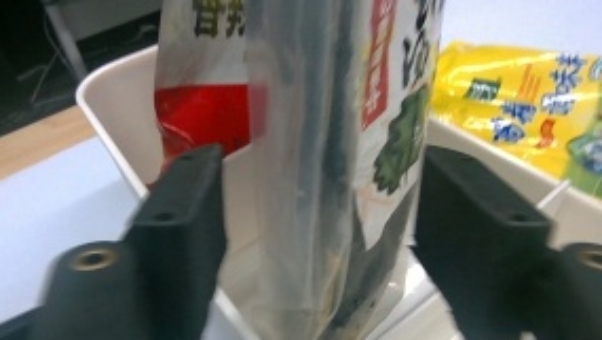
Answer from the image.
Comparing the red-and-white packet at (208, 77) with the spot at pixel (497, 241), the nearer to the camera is the spot at pixel (497, 241).
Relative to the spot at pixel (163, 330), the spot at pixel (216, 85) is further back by 5 inches.
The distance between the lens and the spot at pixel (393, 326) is 8 inches.
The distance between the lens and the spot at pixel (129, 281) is 3 inches.
